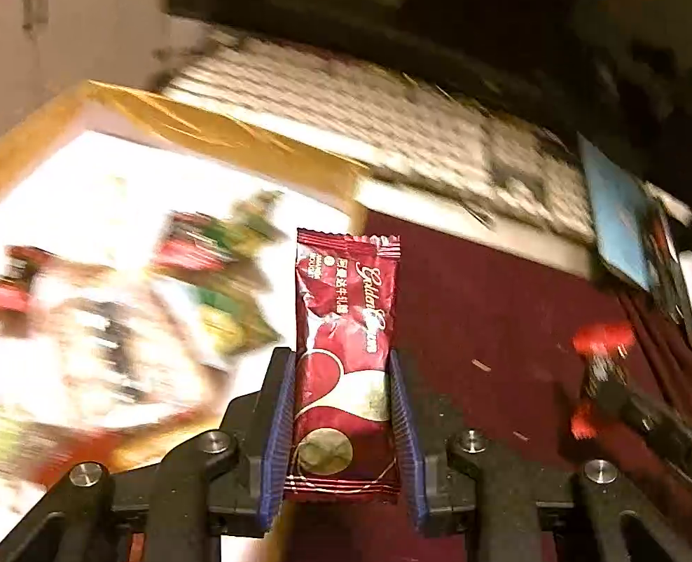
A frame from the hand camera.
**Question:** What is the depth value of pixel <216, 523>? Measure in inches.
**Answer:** ~2.6 inches.

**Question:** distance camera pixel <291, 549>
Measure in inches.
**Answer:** ~6.4 inches.

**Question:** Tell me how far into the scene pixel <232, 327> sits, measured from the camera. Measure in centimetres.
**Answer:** ~20.2 centimetres.

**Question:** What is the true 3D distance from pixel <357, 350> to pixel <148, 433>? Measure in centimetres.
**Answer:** ~10.6 centimetres.

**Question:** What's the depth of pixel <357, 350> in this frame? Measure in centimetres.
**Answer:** ~12.1 centimetres.

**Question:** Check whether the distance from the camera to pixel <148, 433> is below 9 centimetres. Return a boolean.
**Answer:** False

